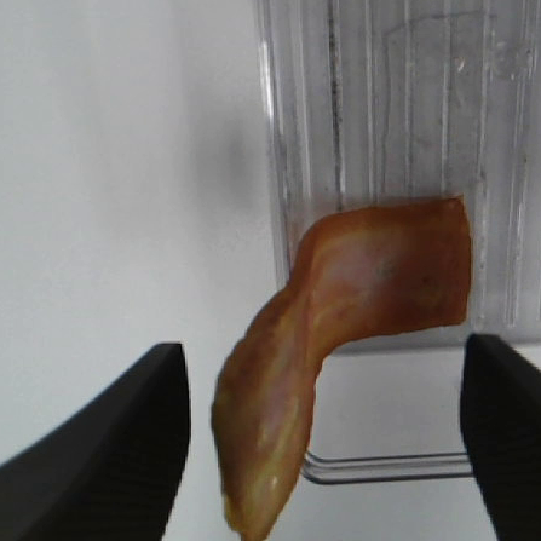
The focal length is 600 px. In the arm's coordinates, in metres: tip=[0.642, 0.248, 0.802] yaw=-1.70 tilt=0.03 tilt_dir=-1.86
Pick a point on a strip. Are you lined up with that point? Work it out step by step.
Strip: pixel (354, 293)
Going straight down, the gripper lands at: (315, 308)
Gap right in the picture ~ 0.013 m
Gap up in the picture ~ -0.013 m, after correcting for the viewing angle (in raw pixels, the point is above the landing spot)
Picture right, in the arm's axes = (cos(yaw), sin(yaw)) = (cos(-1.70), sin(-1.70)) = (-0.129, -0.992)
Picture up, in the arm's axes = (-sin(yaw), cos(yaw)) = (0.992, -0.129)
Move = gap right * picture right + gap up * picture up = 0.013 * (-0.129, -0.992) + (-0.013) * (0.992, -0.129) = (-0.015, -0.011) m
Target = tip + move = (0.642, 0.248) + (-0.015, -0.011) = (0.627, 0.237) m
Distance to move = sqrt((-0.015)**2 + (-0.011)**2) = 0.019 m
Lined up (within 0.02 m)? 0.019 < 0.02, so yes
